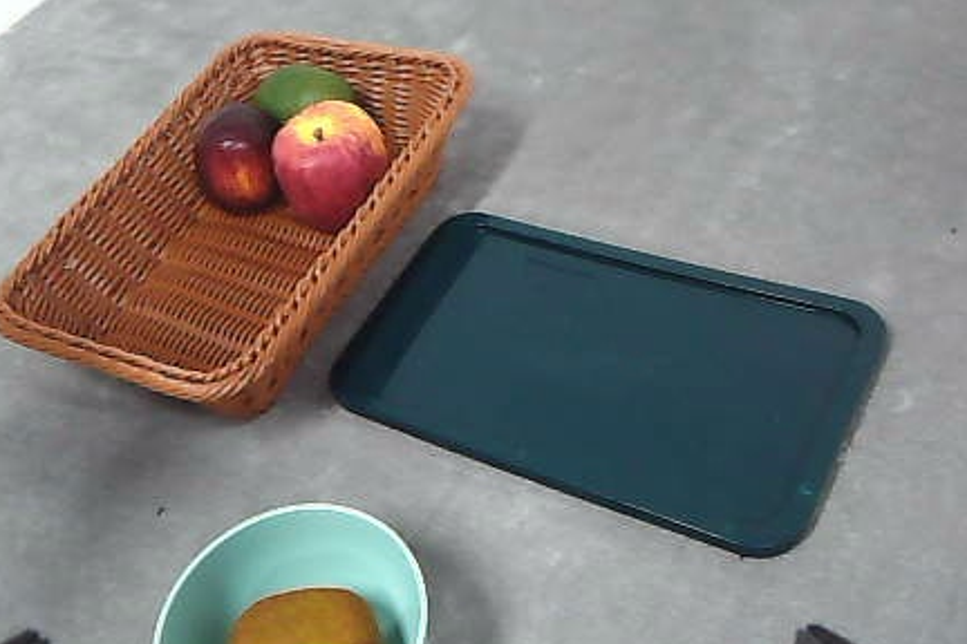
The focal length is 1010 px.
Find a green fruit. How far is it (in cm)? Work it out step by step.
Location: (298, 90)
Endpoints: (255, 104), (340, 77)
Span in the image = √((340 - 255)² + (104 - 77)²) = 89 px
True span ≈ 5.9 cm
Depth = focal length × true span / span in the image = 1010 × 5.9 / 89 = 67.0 cm
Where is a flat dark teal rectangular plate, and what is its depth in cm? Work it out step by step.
Location: (609, 372)
Endpoints: (392, 285), (844, 444)
Span in the image = √((844 - 392)² + (444 - 285)²) = 479 px
True span ≈ 26.9 cm
Depth = focal length × true span / span in the image = 1010 × 26.9 / 479 = 56.7 cm
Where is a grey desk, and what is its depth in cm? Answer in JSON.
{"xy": [941, 155], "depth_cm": 59.2}
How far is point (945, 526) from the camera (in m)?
0.455
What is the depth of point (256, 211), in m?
0.663
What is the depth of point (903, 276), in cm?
54.4
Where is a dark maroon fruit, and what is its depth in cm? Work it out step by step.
Location: (236, 157)
Endpoints: (232, 106), (239, 211)
Span in the image = √((239 - 232)² + (211 - 106)²) = 105 px
True span ≈ 6.5 cm
Depth = focal length × true span / span in the image = 1010 × 6.5 / 105 = 62.5 cm
